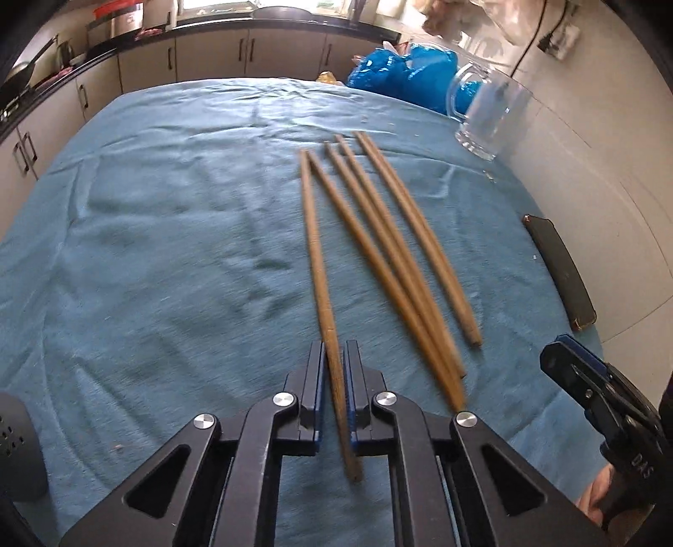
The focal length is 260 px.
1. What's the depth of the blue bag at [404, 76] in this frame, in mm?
468
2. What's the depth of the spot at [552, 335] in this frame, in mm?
177
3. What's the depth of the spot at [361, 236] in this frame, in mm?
171
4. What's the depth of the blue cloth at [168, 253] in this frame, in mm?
135
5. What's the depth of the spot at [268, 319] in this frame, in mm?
131
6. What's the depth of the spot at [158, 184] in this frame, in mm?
159
